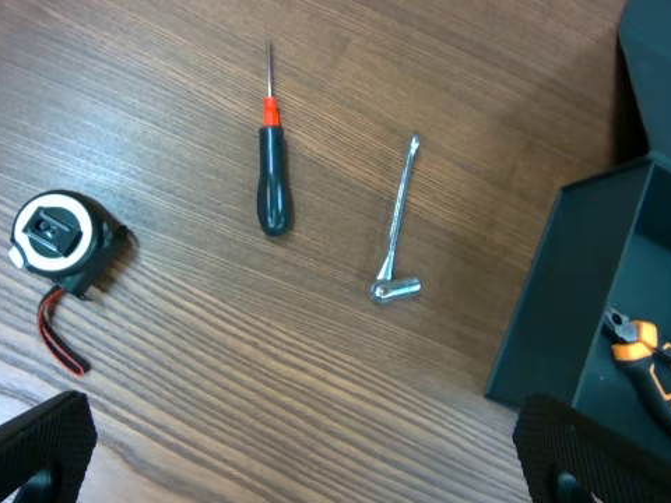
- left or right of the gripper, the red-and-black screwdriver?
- left
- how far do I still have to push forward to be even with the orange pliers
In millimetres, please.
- about 201 mm
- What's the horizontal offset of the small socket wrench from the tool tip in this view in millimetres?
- right: 57 mm
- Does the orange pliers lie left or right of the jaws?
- right
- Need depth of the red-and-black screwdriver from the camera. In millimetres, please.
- about 304 mm
